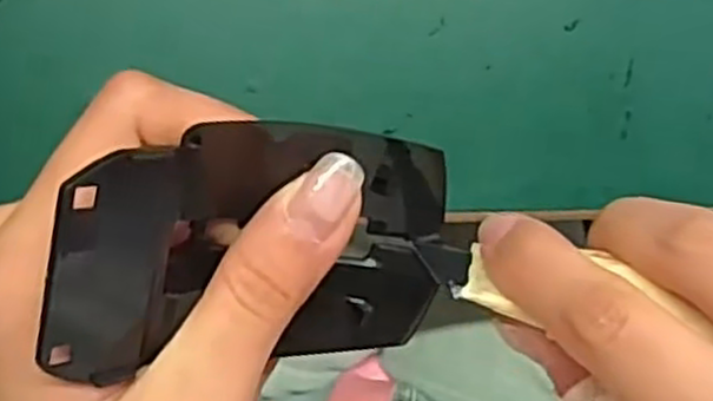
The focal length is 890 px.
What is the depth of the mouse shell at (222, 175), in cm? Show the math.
Endpoints: (47, 271), (445, 215)
Actual size ≈ 7.9 cm
Size in the image = √((445 - 47)² + (271 - 215)²) = 402 px
Distance from the camera = focal length × actual size / size in the image = 890 × 7.9 / 402 = 17.5 cm
